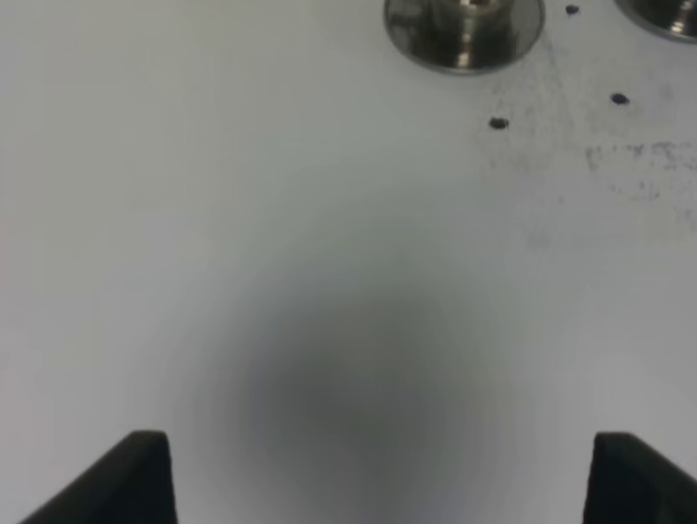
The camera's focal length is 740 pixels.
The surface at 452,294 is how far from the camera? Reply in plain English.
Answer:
Estimated at 36.6 cm.
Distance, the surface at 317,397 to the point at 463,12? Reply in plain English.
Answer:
It comes to 21.7 cm.
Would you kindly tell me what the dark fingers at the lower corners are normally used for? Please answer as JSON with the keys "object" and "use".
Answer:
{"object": "gripper fingers", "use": "grasping and holding objects"}
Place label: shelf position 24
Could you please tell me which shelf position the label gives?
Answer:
The label gives shelf position 24.
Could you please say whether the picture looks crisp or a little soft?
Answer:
The picture looks a little soft, without much crisp detail.
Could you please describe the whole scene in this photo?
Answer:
The photo looks at a pale, whitish-grey surface with a soft dark shadow on it. Two shiny, round metallic objects are partly in view at the top, near some small dark spots and smudges on the surface. Dark gripper fingertips show at the two lower corners.
